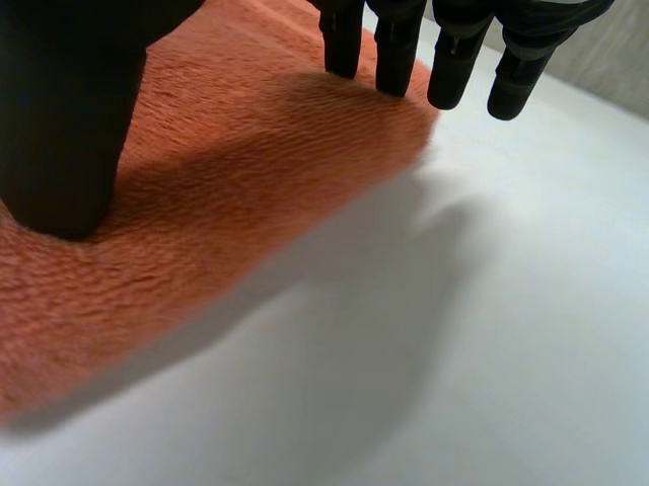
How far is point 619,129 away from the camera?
399 millimetres

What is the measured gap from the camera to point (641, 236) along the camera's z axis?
0.746 ft

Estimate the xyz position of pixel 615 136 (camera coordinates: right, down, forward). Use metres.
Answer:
(0.279, -0.098, 0.375)

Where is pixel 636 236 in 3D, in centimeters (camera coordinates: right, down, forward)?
(18.0, -0.2, 22.6)

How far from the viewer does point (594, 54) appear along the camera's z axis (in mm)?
508

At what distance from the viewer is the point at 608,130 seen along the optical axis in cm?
38.6

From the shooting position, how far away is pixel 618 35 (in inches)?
19.12

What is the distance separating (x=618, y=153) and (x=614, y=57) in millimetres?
251

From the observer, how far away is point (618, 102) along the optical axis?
0.51 meters

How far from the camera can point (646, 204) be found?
266 mm

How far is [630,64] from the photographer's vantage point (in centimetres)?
48.6

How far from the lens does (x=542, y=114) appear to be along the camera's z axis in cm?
36.6

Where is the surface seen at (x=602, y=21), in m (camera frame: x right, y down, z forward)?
(0.350, -0.271, 0.492)
